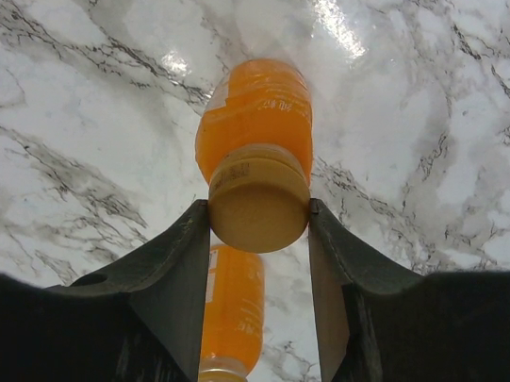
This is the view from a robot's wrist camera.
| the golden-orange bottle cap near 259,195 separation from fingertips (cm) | 1.5 |
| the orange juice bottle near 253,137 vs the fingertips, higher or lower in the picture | higher |
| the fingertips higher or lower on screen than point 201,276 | higher |
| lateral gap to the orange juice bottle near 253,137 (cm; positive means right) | -0.4 |
